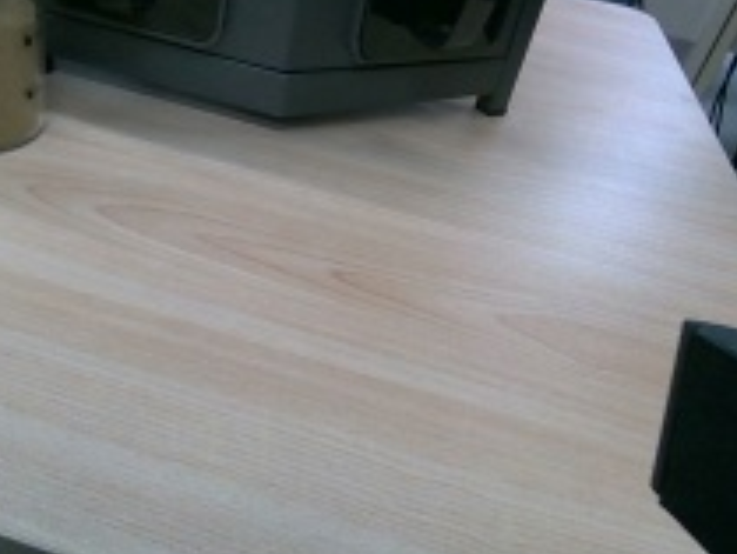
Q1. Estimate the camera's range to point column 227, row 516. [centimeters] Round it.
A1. 19 centimeters

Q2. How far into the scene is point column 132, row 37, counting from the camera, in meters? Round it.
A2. 0.36 meters

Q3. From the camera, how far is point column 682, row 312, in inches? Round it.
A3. 13 inches

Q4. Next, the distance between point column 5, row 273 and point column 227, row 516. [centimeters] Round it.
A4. 12 centimeters

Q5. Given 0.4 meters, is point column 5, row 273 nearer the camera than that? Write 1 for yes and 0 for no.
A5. 1

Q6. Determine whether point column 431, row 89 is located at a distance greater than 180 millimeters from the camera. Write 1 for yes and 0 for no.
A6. 1

